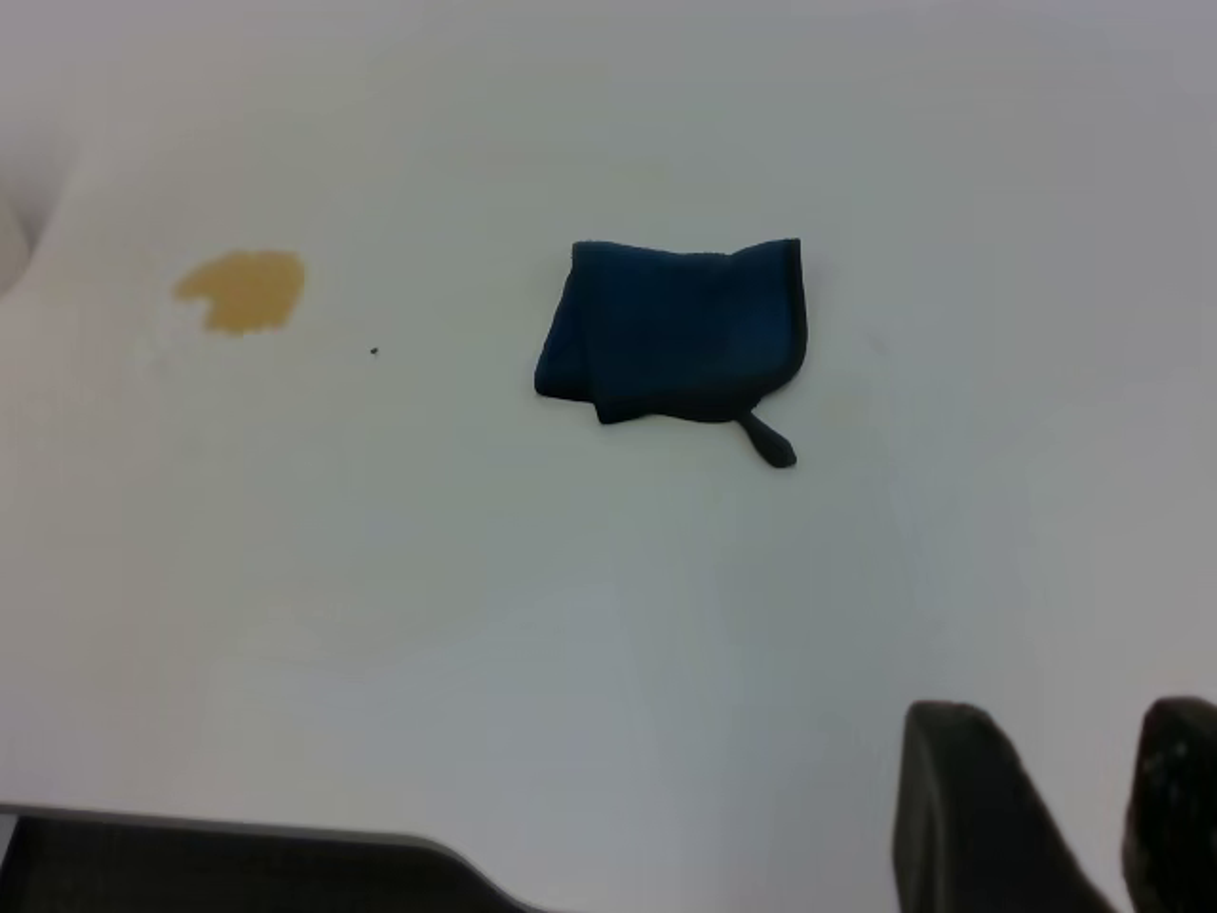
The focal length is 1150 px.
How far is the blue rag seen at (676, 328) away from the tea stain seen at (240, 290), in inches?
10 in.

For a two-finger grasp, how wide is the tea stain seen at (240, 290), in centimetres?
7 cm.

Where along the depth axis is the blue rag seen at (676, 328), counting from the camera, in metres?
0.58 m.

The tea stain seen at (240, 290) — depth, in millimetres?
638 mm.

